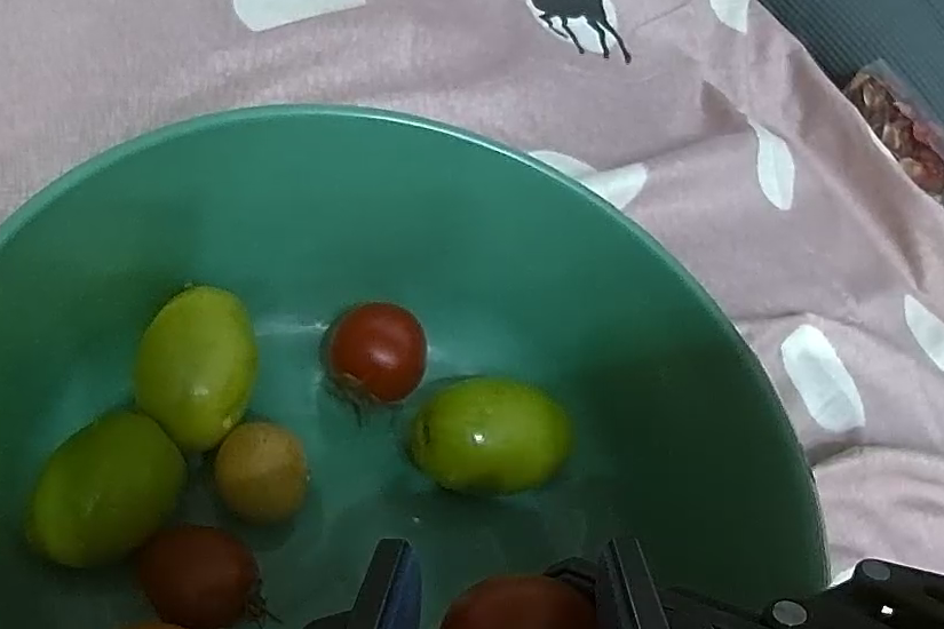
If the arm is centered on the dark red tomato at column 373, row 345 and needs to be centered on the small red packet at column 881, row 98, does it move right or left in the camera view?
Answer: right
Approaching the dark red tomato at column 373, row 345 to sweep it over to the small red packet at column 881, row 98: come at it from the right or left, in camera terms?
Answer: left
